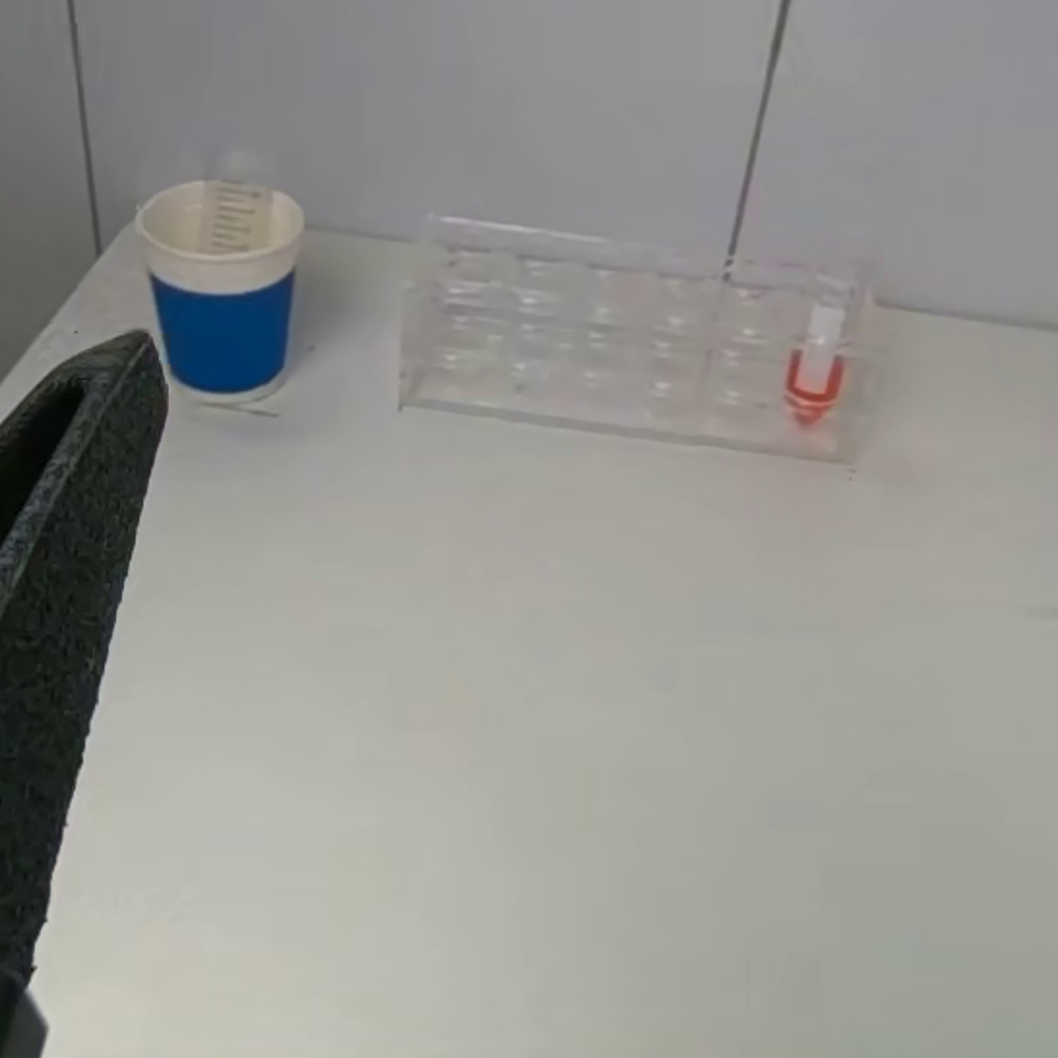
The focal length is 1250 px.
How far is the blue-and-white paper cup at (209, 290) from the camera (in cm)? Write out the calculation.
Physical size ≈ 6.6 cm
Endpoints: (152, 284), (292, 301)
Size in the image = √((292 − 152)² + (301 − 284)²) = 141 px
Depth = focal length × physical size ÷ size in the image = 1250 × 6.6 ÷ 141 = 58.5 cm
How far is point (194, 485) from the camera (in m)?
0.588
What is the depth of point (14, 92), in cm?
75.5
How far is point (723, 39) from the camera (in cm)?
69.6
